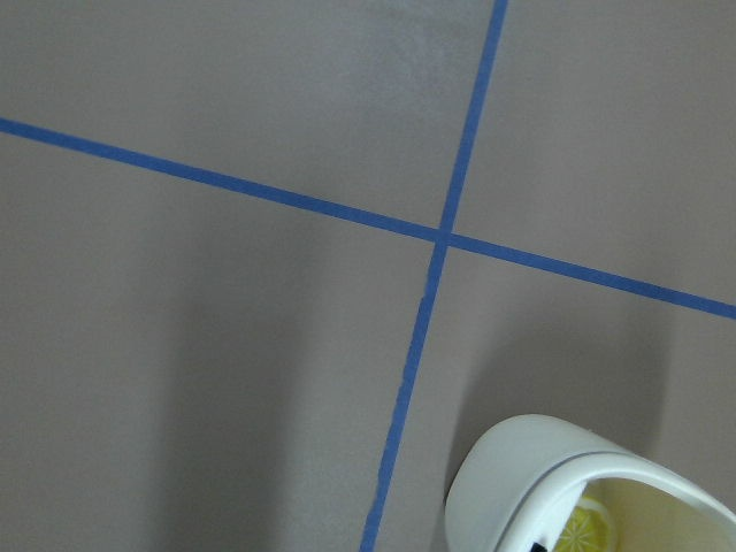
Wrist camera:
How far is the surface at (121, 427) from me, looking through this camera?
15.0 in

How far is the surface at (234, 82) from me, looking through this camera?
15.5 in

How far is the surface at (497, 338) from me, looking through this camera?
15.4 in

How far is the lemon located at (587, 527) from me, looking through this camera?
14.6 in

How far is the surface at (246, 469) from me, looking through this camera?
15.1 in

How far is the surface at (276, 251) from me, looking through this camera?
15.3 in

